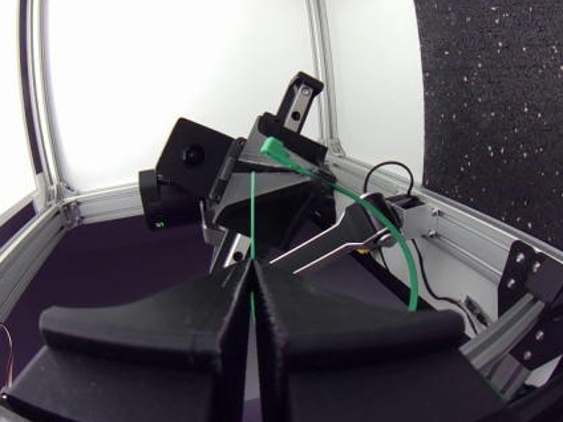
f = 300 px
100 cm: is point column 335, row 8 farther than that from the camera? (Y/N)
N
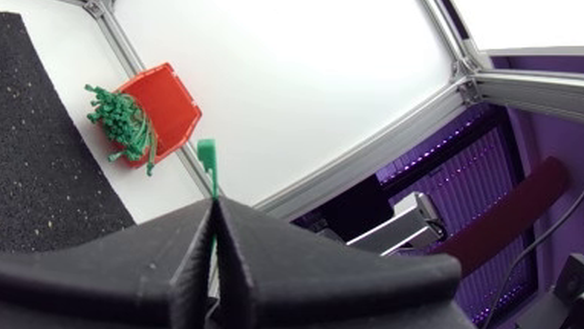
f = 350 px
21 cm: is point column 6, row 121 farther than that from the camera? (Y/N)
Y
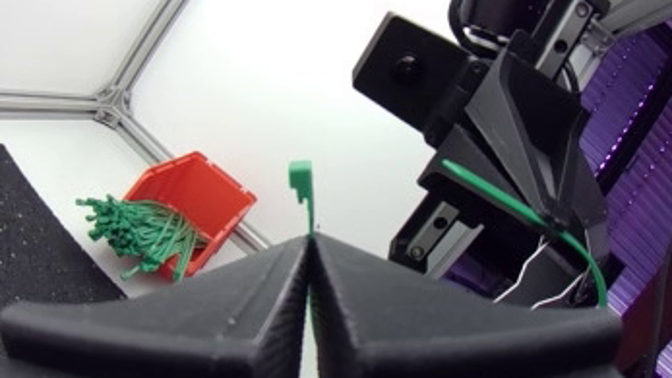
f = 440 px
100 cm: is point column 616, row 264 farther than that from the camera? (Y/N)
Y
